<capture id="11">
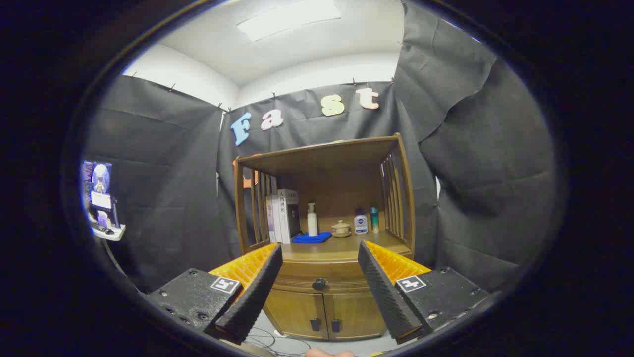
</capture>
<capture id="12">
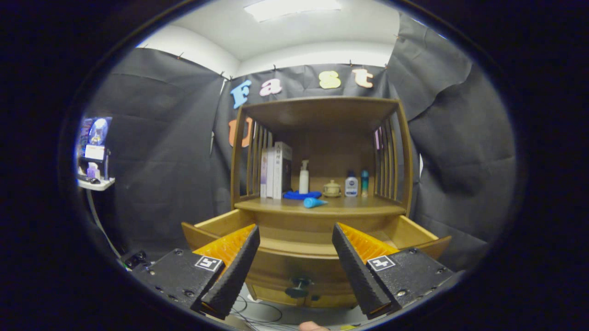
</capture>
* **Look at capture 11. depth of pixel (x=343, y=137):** 121 cm
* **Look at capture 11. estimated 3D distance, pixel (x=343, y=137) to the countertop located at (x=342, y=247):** 96 cm
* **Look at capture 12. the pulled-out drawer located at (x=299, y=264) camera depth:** 17 cm
